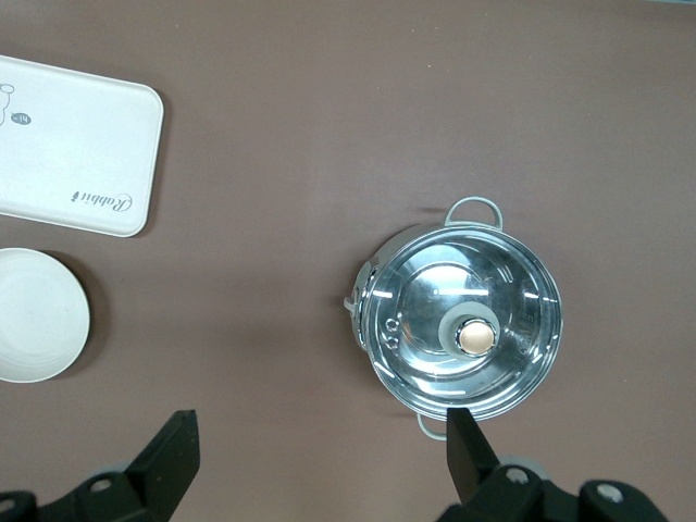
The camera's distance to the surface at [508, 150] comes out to 24.5 in.
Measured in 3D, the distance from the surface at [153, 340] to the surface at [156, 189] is 8.9 in.
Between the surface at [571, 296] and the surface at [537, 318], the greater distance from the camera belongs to the surface at [571, 296].
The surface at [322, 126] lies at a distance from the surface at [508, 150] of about 10.9 in.
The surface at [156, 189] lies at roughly 24.2 in from the camera.
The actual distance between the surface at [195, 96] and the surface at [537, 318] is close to 22.1 in.
